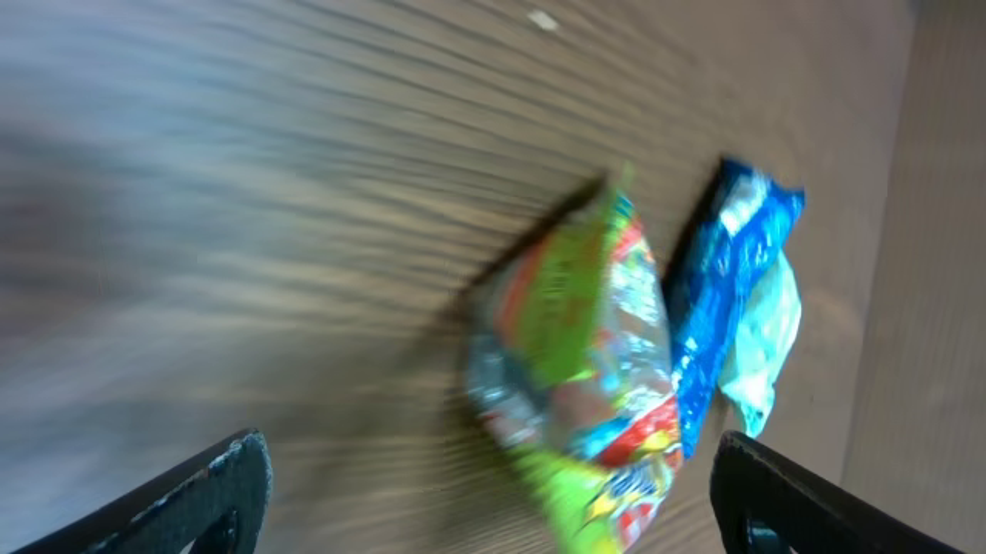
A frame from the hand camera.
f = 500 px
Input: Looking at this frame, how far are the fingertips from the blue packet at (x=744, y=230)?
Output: The fingertips are 25.8 centimetres from the blue packet at (x=744, y=230).
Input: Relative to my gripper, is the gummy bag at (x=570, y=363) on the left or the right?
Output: Right.
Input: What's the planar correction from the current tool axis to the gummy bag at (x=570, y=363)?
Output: The sideways and vertical offset from the gripper's axis to the gummy bag at (x=570, y=363) is 2.9 centimetres to the right and 3.1 centimetres down.
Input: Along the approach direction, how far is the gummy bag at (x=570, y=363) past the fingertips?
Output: I'd say 7.6 centimetres.
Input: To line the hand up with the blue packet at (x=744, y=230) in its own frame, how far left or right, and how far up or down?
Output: Aligning the claw with the blue packet at (x=744, y=230) in the tool frame takes 15.0 centimetres to the right and 2.7 centimetres down.
